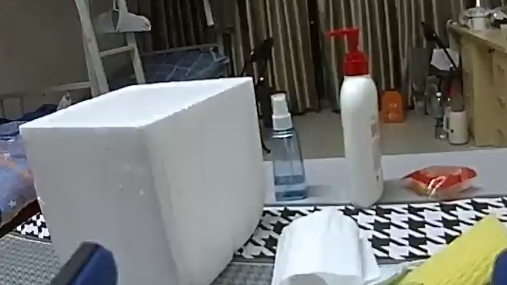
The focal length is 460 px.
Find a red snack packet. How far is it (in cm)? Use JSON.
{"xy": [440, 180], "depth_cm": 50.5}
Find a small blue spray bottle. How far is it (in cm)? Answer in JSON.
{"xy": [286, 161], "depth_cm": 54.6}
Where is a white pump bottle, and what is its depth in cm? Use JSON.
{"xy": [359, 124], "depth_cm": 48.6}
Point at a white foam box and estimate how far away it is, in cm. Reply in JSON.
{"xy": [153, 184], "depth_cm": 32.6}
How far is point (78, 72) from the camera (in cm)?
328.9
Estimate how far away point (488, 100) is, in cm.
263.5
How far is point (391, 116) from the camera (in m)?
3.54
